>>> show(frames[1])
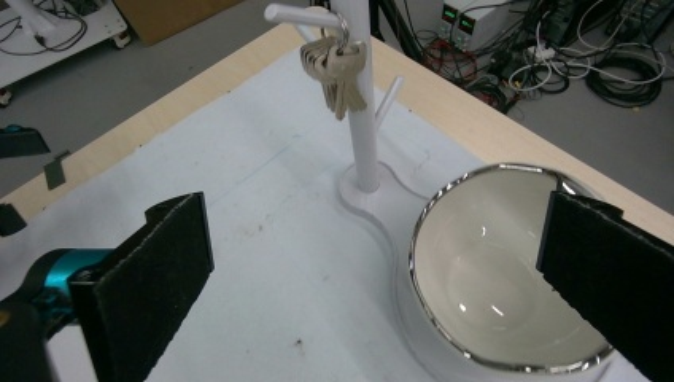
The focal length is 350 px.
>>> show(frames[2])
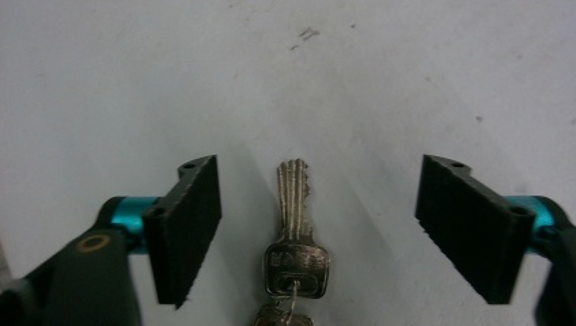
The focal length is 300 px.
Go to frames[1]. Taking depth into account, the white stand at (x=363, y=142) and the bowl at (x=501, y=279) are 6.1 in apart.
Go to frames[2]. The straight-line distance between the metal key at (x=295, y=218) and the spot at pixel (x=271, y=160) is 1.1 in.
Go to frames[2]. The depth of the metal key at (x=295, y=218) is 4.5 in.
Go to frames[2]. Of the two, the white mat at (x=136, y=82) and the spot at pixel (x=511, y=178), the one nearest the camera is the spot at pixel (x=511, y=178).
